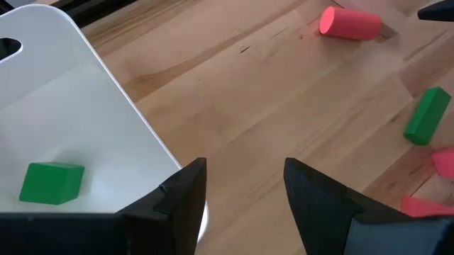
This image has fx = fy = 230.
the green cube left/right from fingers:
Left by 156mm
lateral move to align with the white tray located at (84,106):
Left by 152mm
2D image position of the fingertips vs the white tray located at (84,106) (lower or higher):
Lower
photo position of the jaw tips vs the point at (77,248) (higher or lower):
Higher
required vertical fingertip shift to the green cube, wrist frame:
Down by 50mm
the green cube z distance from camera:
188mm
